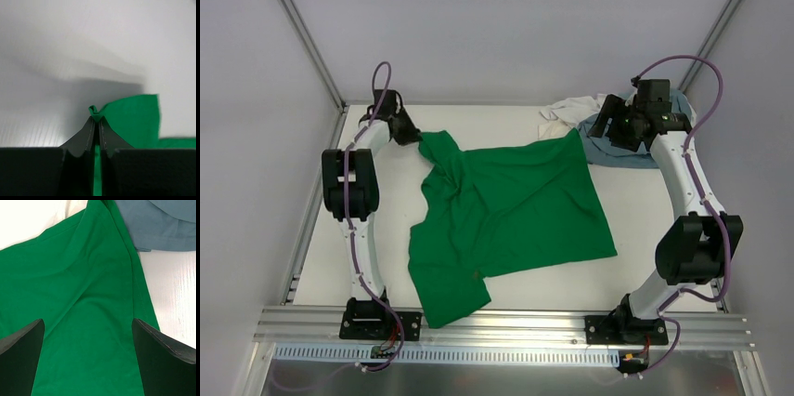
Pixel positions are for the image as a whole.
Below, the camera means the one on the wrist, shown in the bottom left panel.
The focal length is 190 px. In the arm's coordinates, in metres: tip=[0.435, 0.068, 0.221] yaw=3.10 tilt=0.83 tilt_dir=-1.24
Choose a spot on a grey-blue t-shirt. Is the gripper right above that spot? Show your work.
Grey-blue t-shirt: at (186, 216)
Going straight down, the gripper lands at: (132, 297)
Error right in the image ≈ 0.079 m
Error up in the image ≈ 0.124 m
Image right, in the arm's axes = (cos(yaw), sin(yaw)) = (cos(3.10), sin(3.10)) = (-0.999, 0.042)
Image up, in the arm's axes = (-sin(yaw), cos(yaw)) = (-0.042, -0.999)
Move = error right * image right + error up * image up = 0.079 * (-0.999, 0.042) + 0.124 * (-0.042, -0.999) = (-0.084, -0.121) m
Target = tip + move = (0.435, 0.068) + (-0.084, -0.121) = (0.351, -0.053) m
Length of the move = sqrt((-0.084)^2 + (-0.121)^2) = 0.147 m
Lined up (within 0.02 m)? 0.147 >= 0.02, so no
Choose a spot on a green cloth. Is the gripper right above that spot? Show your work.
Green cloth: at (78, 304)
Going straight down, the gripper lands at: (132, 297)
Error right in the image ≈ -0.104 m
Error up in the image ≈ -0.015 m
Image right, in the arm's axes = (cos(yaw), sin(yaw)) = (cos(3.10), sin(3.10)) = (-0.999, 0.042)
Image up, in the arm's axes = (-sin(yaw), cos(yaw)) = (-0.042, -0.999)
Move = error right * image right + error up * image up = -0.104 * (-0.999, 0.042) + (-0.015) * (-0.042, -0.999) = (0.105, 0.011) m
Target = tip + move = (0.435, 0.068) + (0.105, 0.011) = (0.540, 0.079) m
Length of the move = sqrt(0.105^2 + 0.011^2) = 0.106 m
Lined up (within 0.02 m)? 0.106 >= 0.02, so no
